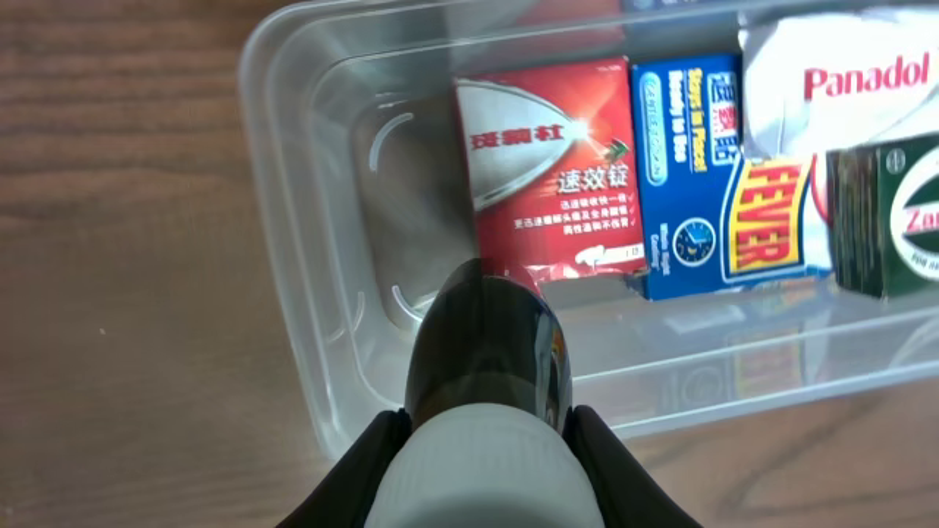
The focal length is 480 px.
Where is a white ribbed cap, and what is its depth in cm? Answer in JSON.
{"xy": [484, 470], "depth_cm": 6.1}
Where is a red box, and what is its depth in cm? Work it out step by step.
Location: (546, 116)
Edge pixels: (540, 68), (562, 278)
Size in pixels = sqrt((562 - 540)^2 + (278 - 68)^2) = 211 px
Physical size: about 8.5 cm
Depth = focal length * physical size / size in pixels = 480 * 8.5 / 211 = 19.3 cm
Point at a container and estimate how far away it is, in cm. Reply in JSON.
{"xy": [693, 360], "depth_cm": 24.3}
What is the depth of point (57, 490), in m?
0.23
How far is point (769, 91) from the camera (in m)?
0.19
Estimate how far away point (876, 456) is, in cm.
27.4
